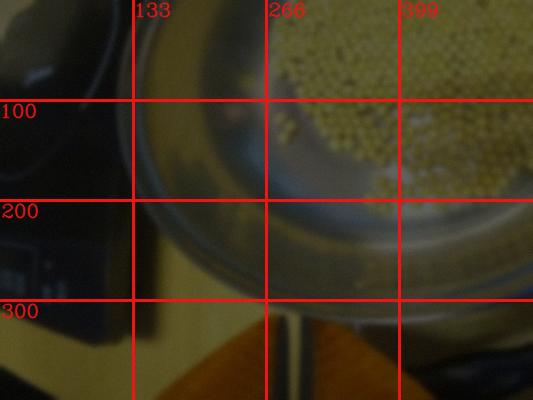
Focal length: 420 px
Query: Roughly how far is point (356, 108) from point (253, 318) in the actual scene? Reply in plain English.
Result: roughly 6 inches
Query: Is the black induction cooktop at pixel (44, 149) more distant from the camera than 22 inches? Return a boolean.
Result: False
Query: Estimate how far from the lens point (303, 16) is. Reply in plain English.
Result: Close to 9 inches.
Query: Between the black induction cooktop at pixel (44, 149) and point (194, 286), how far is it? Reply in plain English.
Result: I get 6 inches.
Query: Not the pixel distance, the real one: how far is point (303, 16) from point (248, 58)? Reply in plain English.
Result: It comes to 2 inches.
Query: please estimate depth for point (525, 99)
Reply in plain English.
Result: Its depth is about 6 inches.
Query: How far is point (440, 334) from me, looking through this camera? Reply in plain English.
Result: Estimated at 7 inches.
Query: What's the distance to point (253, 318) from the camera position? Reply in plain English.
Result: Around 9 inches.
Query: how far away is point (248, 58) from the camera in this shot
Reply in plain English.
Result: Its depth is about 9 inches.
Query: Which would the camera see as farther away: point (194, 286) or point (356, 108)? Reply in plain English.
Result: That's point (194, 286).
